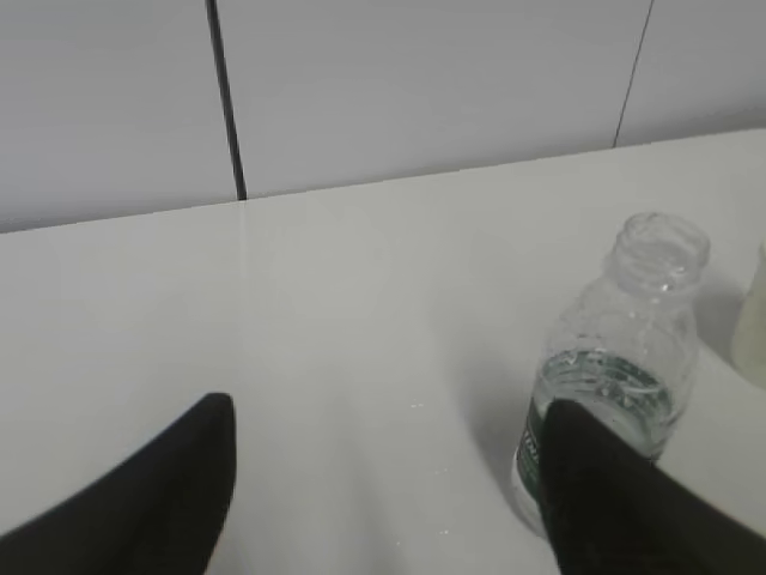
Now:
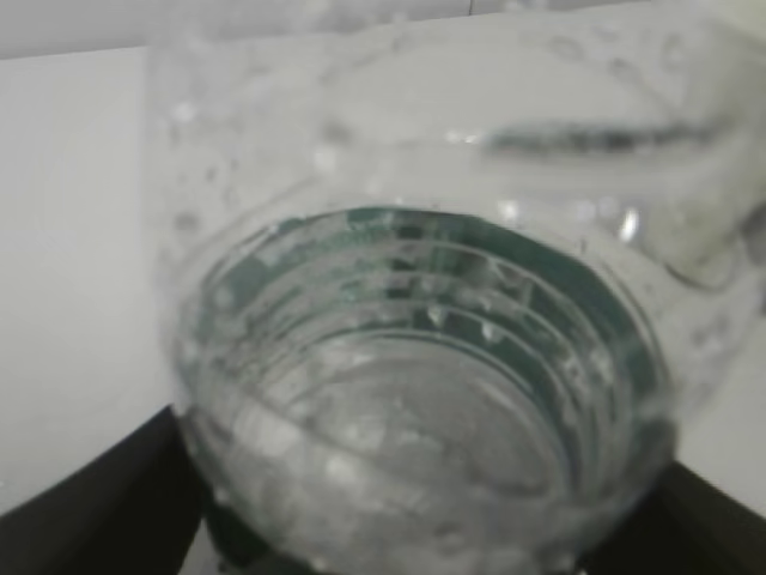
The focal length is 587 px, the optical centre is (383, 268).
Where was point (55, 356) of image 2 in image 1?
[410, 382]
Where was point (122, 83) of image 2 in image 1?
[392, 210]
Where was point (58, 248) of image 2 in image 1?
[393, 324]
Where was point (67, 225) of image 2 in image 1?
[393, 311]
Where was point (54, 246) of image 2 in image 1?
[390, 323]
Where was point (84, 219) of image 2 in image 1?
[400, 308]
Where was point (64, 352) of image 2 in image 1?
[413, 381]
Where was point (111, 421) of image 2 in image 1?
[443, 415]
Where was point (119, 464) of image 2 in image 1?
on the gripper
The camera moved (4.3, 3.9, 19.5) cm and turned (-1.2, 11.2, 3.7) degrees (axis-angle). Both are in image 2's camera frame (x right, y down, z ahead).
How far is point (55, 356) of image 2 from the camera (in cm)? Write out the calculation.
Match in image 1: (410, 382)
Lens distortion: small
Corrected for the turn = (410, 382) rotated by (1.2, -11.2, -3.7) degrees = (302, 372)
Parallax in x = 302 - 55 = 247 px
Pixels from centre = 302 - 383 = -81 px
Depth = (focal length * move right - pixels from centre * move ahead) / parallax = (587 * 4.3 - (-81) * 19.5) / 247 = (2524.1 - (-1579.5)) / 247 = 4103.6 / 247 = 16.6 cm
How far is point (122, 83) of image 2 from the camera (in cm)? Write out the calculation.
Match in image 1: (392, 210)
Lens distortion: small
Corrected for the turn = (392, 210) rotated by (1.2, -11.2, -3.7) degrees = (272, 200)
Parallax in x = 272 - 122 = 150 px
Pixels from centre = 272 - 383 = -111 px
Depth = (focal length * move right - pixels from centre * move ahead) / parallax = (587 * 4.3 - (-111) * 19.5) / 150 = (2524.1 - (-2164.5)) / 150 = 4688.6 / 150 = 31.3 cm
